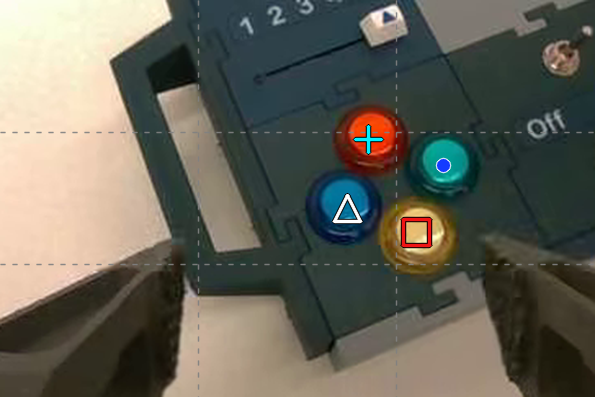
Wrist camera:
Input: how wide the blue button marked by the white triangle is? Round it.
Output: 3 cm
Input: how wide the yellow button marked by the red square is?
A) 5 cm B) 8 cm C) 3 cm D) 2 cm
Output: C)
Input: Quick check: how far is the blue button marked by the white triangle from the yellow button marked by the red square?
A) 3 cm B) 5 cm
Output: A)
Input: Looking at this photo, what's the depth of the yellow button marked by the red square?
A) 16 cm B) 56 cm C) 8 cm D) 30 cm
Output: D)
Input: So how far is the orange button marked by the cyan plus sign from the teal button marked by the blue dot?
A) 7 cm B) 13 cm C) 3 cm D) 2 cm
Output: C)
